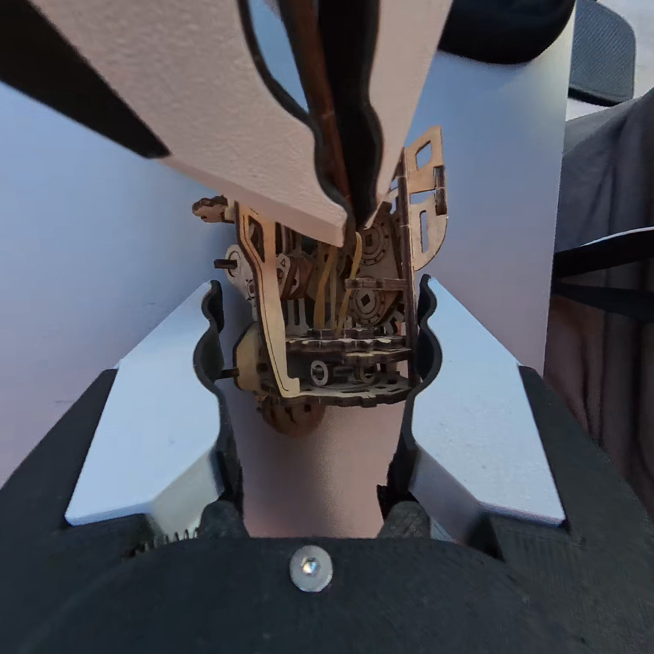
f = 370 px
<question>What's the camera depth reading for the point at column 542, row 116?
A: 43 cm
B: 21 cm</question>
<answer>B</answer>
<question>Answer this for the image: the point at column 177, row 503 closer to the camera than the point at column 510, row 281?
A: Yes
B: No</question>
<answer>A</answer>
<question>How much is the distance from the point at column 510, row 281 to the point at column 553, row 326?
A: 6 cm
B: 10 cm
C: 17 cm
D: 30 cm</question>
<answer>A</answer>
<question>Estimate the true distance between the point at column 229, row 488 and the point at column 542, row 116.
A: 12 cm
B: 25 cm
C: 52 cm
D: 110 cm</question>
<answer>B</answer>
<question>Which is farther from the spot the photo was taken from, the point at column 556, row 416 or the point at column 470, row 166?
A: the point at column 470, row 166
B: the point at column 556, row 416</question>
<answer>A</answer>
